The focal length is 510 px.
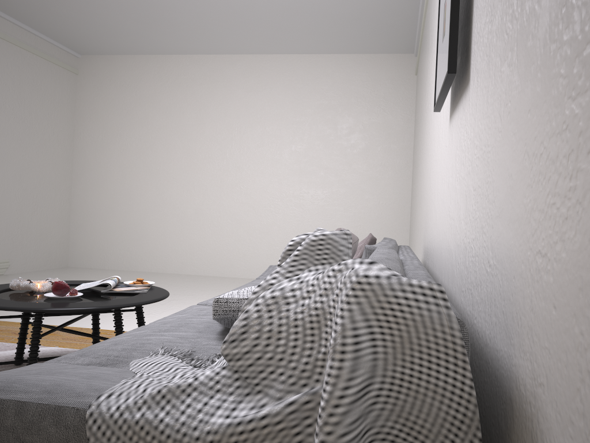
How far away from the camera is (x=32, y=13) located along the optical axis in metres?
6.18

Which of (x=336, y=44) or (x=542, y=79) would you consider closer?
(x=542, y=79)

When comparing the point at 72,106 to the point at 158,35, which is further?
the point at 72,106

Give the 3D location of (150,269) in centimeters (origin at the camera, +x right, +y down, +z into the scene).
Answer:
(-245, 69, 755)

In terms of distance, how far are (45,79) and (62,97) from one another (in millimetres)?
402

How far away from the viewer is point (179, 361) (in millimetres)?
1340

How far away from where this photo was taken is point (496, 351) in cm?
103

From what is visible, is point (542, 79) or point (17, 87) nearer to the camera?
point (542, 79)

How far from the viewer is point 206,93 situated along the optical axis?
7435 millimetres

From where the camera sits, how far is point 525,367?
810mm

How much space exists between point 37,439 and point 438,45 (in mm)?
1975

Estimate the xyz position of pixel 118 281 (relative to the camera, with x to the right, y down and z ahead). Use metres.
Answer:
(-1.08, 0.32, 2.80)

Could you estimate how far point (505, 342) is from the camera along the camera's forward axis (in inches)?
37.6

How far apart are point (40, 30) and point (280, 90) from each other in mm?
3262

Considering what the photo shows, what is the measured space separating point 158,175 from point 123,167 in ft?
1.84

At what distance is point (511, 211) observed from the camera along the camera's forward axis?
96 centimetres

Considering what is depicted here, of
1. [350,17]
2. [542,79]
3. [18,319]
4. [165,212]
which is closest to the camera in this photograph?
[542,79]

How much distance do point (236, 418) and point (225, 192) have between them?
21.9 feet

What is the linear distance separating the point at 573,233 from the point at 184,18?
6309mm

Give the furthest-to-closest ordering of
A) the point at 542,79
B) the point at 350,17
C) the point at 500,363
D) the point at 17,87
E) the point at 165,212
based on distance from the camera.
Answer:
the point at 165,212, the point at 17,87, the point at 350,17, the point at 500,363, the point at 542,79

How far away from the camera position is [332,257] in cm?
112

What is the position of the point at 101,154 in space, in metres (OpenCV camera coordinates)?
(-3.23, -1.02, 7.69)

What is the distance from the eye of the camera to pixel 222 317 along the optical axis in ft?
5.39
